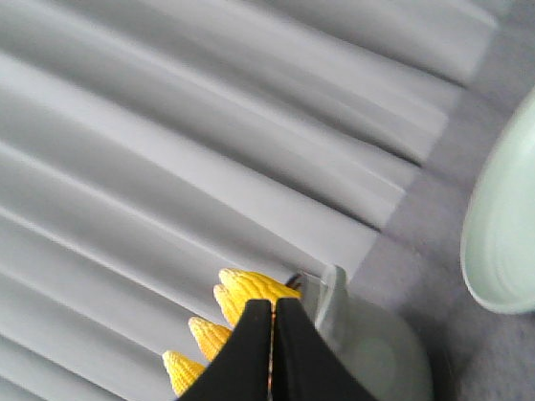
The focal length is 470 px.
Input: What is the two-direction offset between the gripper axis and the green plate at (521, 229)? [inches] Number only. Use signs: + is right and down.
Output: [7.5, 2.7]
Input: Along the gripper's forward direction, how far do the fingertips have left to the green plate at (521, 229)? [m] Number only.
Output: 0.230
